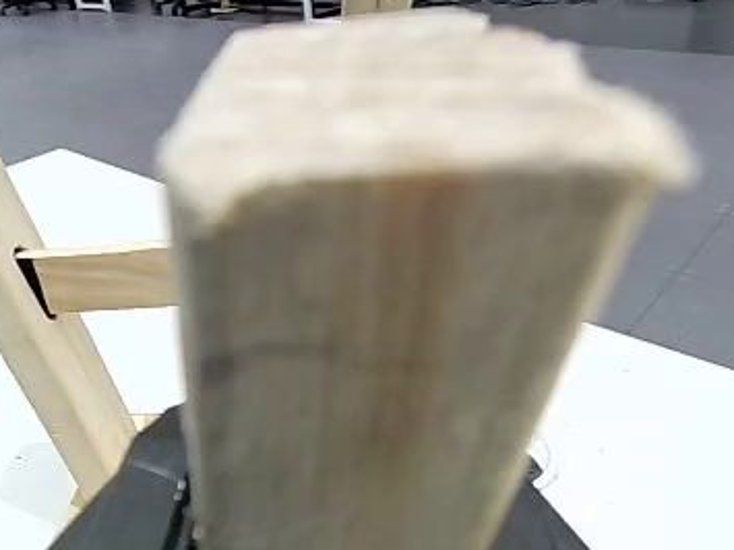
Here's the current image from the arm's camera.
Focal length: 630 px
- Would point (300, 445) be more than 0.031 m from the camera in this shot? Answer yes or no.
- yes
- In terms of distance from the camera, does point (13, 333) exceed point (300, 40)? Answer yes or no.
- yes
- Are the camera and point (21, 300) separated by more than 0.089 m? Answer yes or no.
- yes
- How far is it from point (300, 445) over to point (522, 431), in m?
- Approximately 0.018 m.
